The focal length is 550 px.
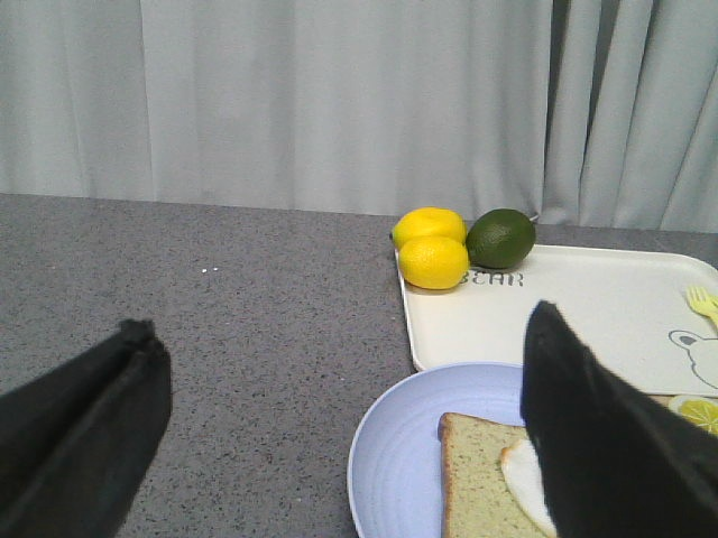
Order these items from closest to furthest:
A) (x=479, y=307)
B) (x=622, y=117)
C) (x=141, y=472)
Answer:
(x=141, y=472) < (x=479, y=307) < (x=622, y=117)

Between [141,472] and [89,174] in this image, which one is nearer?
[141,472]

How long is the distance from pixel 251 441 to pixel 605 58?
23.92 inches

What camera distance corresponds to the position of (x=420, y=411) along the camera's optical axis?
1.300 ft

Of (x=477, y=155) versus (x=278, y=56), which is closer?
(x=278, y=56)

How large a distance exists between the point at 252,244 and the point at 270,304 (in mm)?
133

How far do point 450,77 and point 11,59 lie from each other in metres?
0.523

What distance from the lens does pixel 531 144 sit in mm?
721

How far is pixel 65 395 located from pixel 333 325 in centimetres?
44.1

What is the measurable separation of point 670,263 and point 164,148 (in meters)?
0.643

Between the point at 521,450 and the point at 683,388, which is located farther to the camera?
the point at 683,388

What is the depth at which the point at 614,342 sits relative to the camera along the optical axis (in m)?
0.519

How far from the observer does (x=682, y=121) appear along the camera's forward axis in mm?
719

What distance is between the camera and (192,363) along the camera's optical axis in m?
0.447

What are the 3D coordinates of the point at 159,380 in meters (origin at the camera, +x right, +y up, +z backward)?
(-0.034, -0.023, -0.094)

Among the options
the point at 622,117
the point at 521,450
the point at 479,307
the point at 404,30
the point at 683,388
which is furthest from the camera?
the point at 622,117

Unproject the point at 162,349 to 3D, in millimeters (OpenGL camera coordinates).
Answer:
(-34, -18, -94)

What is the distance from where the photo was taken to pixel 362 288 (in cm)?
57.4

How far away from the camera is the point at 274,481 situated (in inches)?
13.79

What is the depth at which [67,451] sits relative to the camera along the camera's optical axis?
71mm

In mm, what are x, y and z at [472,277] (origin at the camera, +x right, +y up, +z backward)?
(125, -37, -611)

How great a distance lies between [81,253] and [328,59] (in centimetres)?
35.7

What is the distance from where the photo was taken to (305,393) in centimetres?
42.5
